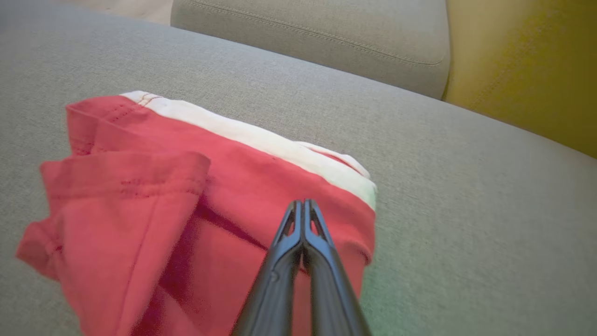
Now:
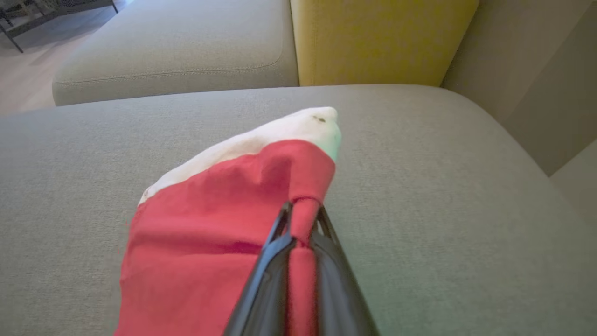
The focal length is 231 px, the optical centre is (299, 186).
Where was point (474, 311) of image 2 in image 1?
out of view
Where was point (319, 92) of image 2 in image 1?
[533, 143]
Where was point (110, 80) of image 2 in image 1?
[244, 17]
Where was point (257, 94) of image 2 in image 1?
[452, 114]
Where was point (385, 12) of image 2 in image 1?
out of view
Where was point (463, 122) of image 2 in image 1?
out of view
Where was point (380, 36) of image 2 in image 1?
out of view
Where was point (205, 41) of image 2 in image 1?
[367, 8]
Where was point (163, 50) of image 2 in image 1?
[315, 2]
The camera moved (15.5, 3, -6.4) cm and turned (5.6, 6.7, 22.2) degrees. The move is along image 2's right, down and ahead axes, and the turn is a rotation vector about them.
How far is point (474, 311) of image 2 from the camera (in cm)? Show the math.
Same point in image 1: out of view, so can't triangulate
Depth: about 16.4 cm
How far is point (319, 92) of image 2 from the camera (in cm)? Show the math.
Same point in image 1: (533, 143)
Lens distortion: too large to triangulate
Depth: about 32.6 cm
